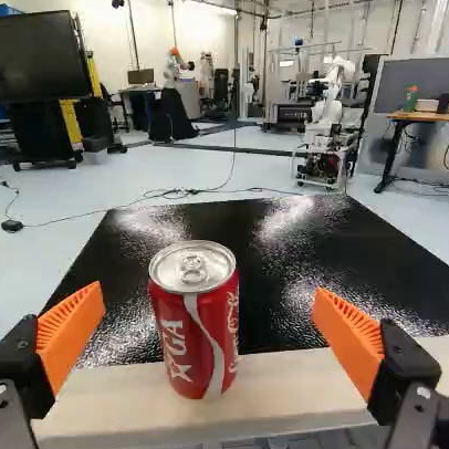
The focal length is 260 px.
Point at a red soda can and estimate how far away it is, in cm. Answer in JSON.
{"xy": [195, 322], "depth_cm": 15.3}
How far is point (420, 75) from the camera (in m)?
2.422
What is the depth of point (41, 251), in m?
1.896
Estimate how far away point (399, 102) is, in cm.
259.8
